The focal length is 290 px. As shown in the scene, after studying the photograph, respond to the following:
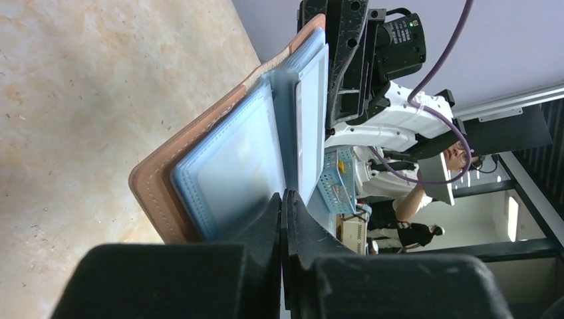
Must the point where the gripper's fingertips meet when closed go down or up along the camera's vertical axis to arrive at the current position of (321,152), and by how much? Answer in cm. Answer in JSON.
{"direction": "up", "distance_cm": 2.4}

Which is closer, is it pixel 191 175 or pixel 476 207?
pixel 191 175

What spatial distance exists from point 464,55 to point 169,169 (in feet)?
2.607

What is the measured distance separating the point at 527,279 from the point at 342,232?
2.664m

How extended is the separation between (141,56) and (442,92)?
492 millimetres

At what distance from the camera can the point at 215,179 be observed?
102mm

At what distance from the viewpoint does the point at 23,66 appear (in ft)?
0.731

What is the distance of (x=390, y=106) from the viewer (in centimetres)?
41.8

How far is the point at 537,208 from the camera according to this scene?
385.1 cm

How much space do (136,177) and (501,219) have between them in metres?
5.061

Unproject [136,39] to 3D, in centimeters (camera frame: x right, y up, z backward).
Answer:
(-18.0, 14.3, -33.9)

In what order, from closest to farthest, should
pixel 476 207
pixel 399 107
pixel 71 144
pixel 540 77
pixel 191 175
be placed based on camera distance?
pixel 191 175, pixel 71 144, pixel 399 107, pixel 540 77, pixel 476 207

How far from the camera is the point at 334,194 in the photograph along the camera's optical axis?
35.74 inches

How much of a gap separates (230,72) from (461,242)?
4579mm

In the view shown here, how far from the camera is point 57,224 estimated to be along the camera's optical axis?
0.723ft

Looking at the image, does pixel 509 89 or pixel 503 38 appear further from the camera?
pixel 509 89

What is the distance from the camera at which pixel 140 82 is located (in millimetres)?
331

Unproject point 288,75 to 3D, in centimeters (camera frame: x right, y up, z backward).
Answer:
(0.1, 3.8, -12.9)

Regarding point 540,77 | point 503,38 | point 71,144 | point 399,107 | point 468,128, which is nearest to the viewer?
point 71,144

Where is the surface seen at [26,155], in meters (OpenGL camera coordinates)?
(-0.194, 0.003, -0.212)

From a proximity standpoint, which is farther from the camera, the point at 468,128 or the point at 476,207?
the point at 476,207

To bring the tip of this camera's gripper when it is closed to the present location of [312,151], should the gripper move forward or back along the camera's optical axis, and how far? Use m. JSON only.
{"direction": "forward", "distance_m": 0.025}

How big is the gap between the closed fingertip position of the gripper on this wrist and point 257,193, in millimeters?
22

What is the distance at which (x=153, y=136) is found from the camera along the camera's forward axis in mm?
334

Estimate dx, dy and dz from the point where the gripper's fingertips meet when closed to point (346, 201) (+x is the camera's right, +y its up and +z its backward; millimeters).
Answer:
(189, -113, -766)

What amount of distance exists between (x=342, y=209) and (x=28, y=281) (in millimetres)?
831

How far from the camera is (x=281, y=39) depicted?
28.34 inches
